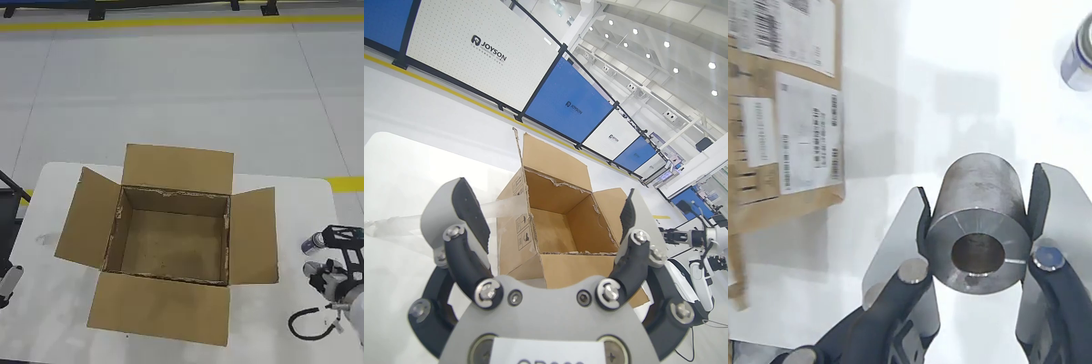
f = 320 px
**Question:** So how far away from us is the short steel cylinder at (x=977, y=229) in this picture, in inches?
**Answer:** 4 inches

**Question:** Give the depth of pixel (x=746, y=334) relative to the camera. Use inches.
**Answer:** 18 inches

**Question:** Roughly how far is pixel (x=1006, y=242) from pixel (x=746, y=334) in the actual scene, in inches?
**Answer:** 18 inches

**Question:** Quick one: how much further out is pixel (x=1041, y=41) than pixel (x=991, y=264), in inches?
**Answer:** 7 inches

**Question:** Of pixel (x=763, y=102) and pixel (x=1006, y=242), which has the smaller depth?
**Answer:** Pixel (x=1006, y=242)

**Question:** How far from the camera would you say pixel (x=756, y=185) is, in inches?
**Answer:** 11 inches

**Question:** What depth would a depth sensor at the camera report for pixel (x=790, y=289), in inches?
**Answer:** 17 inches

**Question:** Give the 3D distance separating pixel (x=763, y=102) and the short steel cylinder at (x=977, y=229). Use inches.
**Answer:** 9 inches

